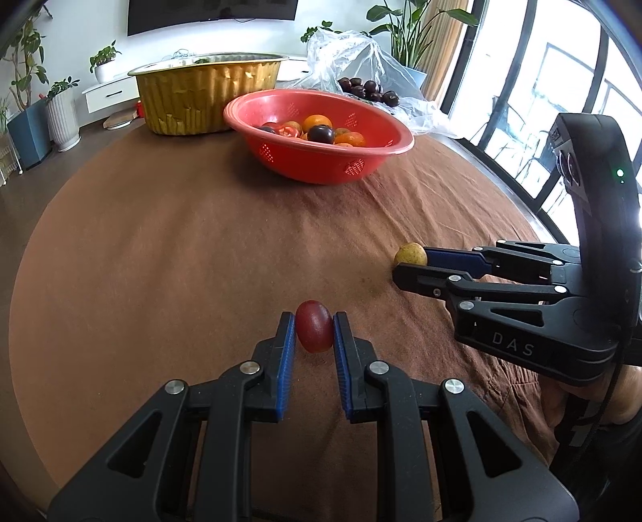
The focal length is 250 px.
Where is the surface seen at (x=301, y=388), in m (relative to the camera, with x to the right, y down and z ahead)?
(-0.006, 0.068, 0.116)

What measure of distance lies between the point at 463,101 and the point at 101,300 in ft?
9.62

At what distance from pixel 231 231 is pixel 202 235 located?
2.2 cm

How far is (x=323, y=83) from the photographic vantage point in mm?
301

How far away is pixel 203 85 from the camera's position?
0.698 ft

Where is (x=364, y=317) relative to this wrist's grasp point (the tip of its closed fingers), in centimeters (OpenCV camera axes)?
(3.2, 0.2, 1.9)

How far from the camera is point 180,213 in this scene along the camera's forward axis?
0.591ft

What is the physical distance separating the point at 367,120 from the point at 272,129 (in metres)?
0.14

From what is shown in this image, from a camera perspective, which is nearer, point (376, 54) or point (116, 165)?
point (116, 165)

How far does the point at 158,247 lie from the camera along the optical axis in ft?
0.51

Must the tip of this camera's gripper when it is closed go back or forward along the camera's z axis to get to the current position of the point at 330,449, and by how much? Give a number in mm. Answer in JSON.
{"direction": "back", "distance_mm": 34}

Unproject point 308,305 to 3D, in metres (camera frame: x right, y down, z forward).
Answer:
(-0.002, 0.024, 0.123)

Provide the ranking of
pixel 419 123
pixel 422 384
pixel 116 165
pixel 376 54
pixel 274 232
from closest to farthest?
pixel 422 384 → pixel 274 232 → pixel 116 165 → pixel 419 123 → pixel 376 54

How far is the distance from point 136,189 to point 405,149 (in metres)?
0.26

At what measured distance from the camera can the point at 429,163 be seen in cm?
32.8

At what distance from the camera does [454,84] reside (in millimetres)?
1753

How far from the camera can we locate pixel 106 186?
0.621 feet

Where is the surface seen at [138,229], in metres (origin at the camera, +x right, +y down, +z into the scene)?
(-0.140, -0.023, 0.162)

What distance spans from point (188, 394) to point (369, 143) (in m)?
0.30

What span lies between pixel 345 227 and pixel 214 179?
13.0cm

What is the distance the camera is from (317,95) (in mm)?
281

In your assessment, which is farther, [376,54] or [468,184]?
[376,54]

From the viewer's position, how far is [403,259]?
162 millimetres

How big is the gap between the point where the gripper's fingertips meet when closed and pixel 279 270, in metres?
0.05

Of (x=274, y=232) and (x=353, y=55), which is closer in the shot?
(x=274, y=232)

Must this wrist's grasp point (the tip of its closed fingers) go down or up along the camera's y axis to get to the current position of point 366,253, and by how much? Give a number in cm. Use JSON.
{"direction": "up", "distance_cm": 3.8}

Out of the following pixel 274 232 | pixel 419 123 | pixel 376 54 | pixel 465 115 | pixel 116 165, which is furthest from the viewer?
pixel 465 115
